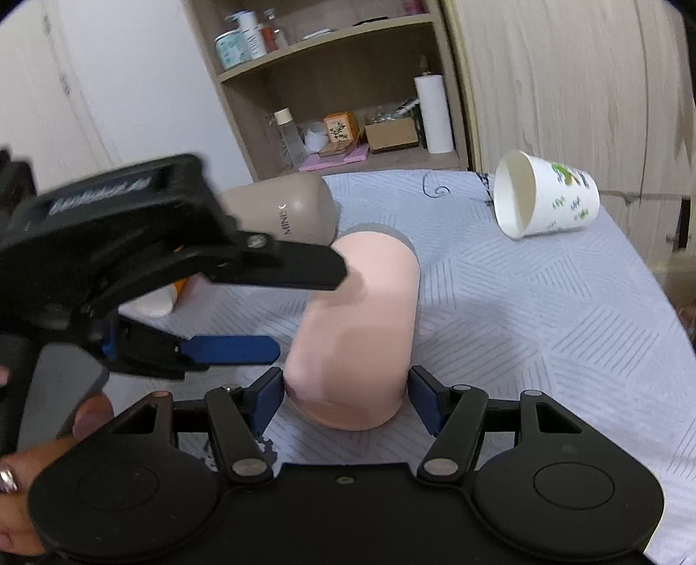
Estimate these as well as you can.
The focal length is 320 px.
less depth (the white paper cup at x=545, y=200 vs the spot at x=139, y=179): the spot at x=139, y=179
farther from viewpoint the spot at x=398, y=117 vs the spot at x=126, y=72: the spot at x=126, y=72
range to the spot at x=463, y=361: 0.176 metres
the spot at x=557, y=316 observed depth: 0.179 metres
